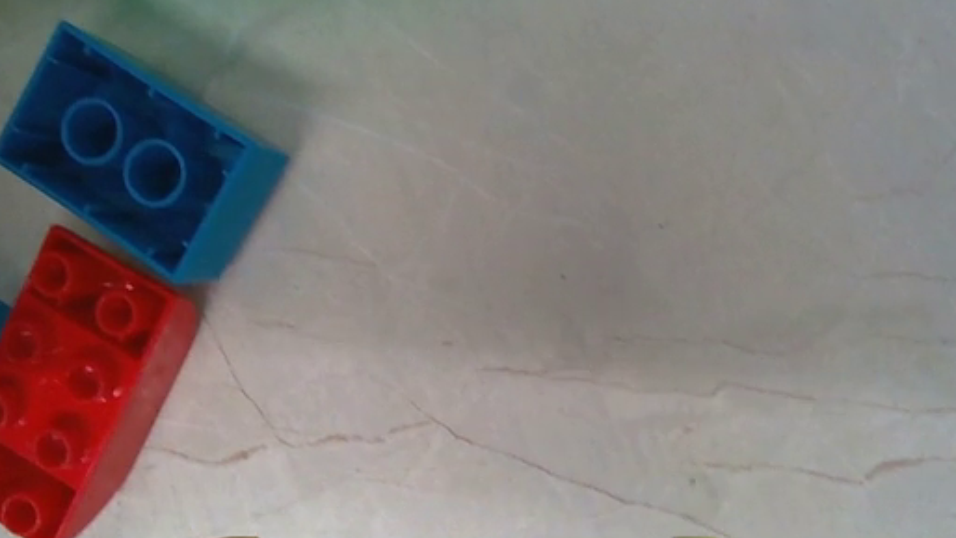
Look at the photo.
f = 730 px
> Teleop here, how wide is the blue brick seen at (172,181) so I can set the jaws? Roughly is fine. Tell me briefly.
The blue brick seen at (172,181): about 3 cm.
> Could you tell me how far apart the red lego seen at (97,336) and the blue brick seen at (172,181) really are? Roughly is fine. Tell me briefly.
Roughly 4 cm in a straight line.
